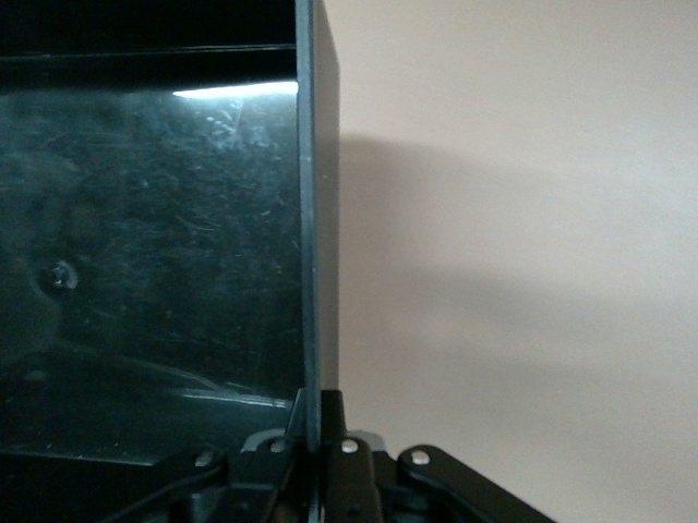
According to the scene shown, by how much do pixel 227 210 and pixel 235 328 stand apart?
0.201 ft

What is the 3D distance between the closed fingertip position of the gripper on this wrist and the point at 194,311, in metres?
0.097

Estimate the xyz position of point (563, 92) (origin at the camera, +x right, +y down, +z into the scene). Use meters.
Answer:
(0.154, -0.125, 0.305)

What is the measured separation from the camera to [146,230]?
214 mm

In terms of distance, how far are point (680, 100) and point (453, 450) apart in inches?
12.60

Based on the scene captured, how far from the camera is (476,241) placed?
0.325 meters

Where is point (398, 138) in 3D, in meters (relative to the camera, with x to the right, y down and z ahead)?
(0.035, -0.092, 0.313)

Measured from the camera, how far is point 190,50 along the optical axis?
19.4 cm

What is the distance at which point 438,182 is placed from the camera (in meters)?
0.318

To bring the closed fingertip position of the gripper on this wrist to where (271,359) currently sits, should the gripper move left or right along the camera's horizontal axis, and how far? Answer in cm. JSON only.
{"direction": "left", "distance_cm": 3.2}

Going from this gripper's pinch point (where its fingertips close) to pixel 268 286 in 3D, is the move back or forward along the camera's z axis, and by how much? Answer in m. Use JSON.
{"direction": "forward", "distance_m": 0.051}

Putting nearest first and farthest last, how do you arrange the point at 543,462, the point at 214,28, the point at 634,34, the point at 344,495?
1. the point at 344,495
2. the point at 214,28
3. the point at 634,34
4. the point at 543,462

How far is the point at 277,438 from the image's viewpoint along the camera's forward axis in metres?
0.122

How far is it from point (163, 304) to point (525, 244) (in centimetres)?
25.7

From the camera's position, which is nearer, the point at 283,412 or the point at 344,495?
the point at 344,495

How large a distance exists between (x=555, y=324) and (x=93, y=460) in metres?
0.330

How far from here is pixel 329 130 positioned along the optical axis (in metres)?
0.136

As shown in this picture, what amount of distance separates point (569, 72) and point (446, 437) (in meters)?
0.299

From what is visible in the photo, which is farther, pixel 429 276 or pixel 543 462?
pixel 543 462

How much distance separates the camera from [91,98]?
20.3 cm

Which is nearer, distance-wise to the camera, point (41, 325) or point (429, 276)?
point (41, 325)

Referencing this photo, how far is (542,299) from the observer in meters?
0.331

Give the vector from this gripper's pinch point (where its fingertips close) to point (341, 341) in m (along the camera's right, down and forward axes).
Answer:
(0.003, 0.003, 0.176)

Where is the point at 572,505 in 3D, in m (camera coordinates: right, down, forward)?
(0.190, 0.209, 0.360)

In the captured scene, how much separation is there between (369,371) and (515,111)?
22.9 cm

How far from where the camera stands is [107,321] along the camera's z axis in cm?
22.5

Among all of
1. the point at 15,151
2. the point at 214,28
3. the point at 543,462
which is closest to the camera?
the point at 214,28
